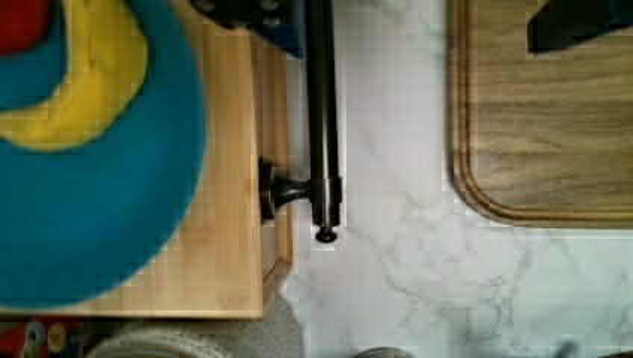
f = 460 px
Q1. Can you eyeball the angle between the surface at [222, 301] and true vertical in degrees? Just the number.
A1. 89

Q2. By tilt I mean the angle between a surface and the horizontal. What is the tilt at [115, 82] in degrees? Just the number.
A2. 75

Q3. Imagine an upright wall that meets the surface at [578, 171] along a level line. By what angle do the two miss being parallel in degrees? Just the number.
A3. 90

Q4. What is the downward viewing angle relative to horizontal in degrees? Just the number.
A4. 81

